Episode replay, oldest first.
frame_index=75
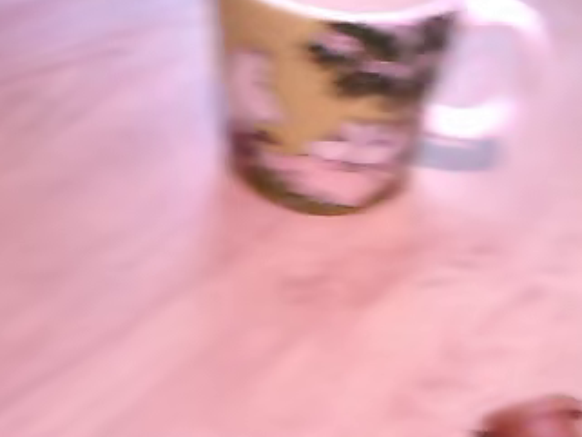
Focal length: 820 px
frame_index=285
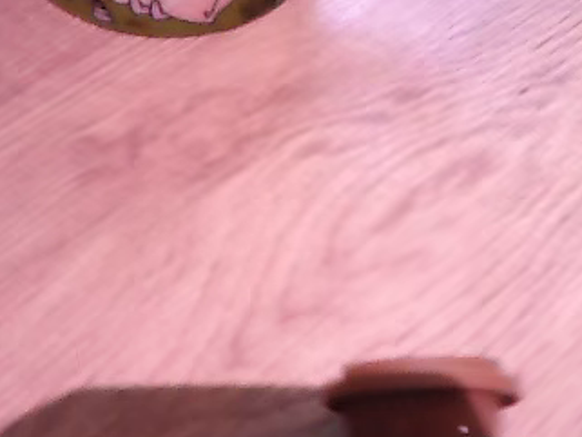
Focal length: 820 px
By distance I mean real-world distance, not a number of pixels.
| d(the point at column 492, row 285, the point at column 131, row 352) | 6.9cm |
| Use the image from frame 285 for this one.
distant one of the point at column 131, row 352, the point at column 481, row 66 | The point at column 481, row 66 |
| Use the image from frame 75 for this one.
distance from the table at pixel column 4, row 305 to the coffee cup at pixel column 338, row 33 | 12.4cm |
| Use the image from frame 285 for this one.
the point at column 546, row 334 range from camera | 15.2cm |
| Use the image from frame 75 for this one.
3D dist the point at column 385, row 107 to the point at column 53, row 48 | 15.1cm |
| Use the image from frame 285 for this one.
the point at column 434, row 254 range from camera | 16.1cm |
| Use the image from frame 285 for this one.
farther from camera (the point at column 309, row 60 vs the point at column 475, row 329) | The point at column 309, row 60 |
